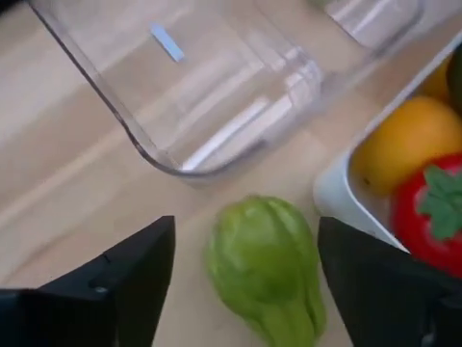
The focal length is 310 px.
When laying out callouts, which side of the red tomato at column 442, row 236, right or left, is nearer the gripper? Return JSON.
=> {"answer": "left"}
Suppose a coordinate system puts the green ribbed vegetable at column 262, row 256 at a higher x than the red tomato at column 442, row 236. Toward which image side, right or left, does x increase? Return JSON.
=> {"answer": "left"}
